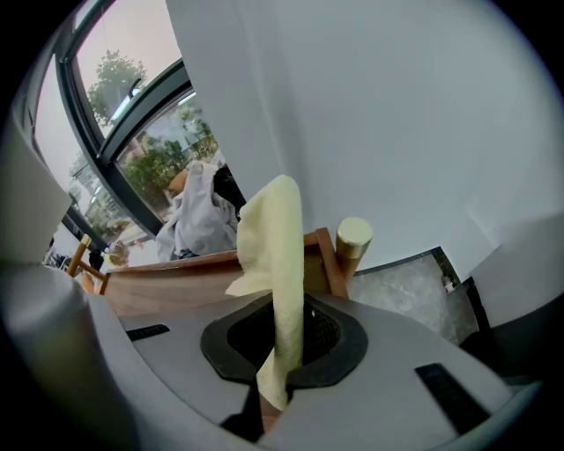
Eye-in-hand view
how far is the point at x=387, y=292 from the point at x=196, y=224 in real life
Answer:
~93.4 cm
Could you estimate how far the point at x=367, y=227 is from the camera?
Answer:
~8.2 cm
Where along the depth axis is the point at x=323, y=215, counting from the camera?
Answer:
~33.7 cm
